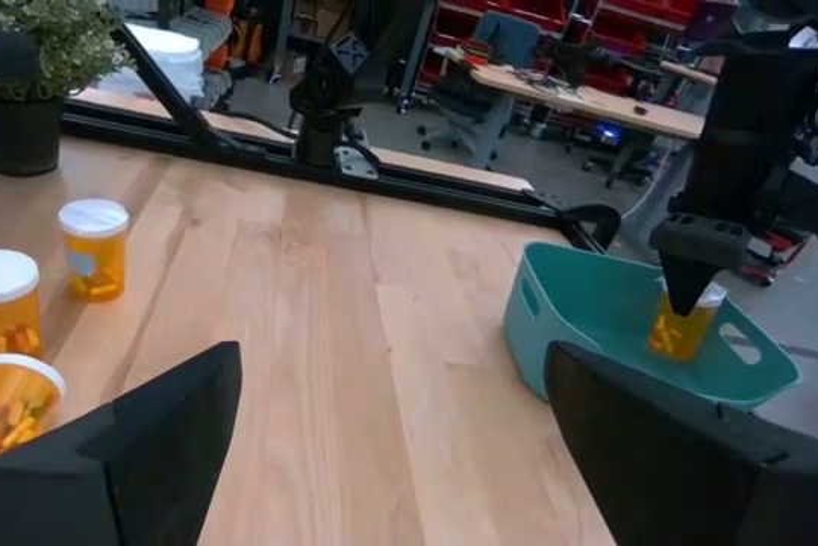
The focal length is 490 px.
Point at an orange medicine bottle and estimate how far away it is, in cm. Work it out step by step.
Location: (94, 219)
Opposite edges: (93, 199), (93, 301)
Span in pixels = 301 - 199 = 102 px
Actual span ≈ 7.5 cm
Distance = focal length · actual span / span in pixels = 490 · 7.5 / 102 = 36.0 cm
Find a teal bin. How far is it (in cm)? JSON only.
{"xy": [586, 294], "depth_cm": 47.5}
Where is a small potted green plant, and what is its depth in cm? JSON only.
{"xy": [67, 25], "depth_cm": 40.4}
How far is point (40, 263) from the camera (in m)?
0.387
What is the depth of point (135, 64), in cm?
49.7
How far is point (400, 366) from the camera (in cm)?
38.8
